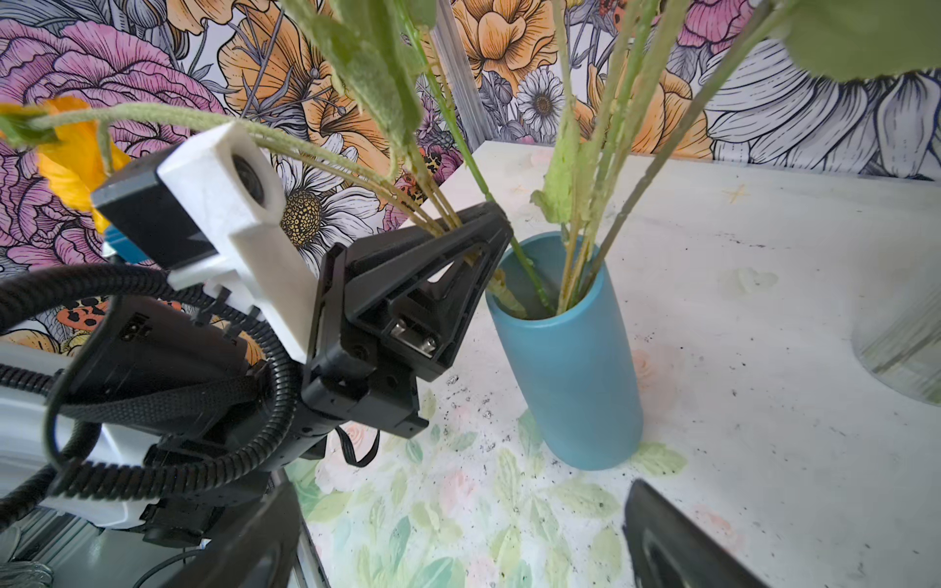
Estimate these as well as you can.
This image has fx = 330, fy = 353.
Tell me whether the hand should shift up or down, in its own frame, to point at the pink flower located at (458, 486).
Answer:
Down.
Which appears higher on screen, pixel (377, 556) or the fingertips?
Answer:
The fingertips.
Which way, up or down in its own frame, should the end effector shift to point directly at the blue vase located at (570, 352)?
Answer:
Down.
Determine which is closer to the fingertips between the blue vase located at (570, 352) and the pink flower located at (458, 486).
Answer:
The blue vase.
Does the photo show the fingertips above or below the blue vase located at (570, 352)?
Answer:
Below.
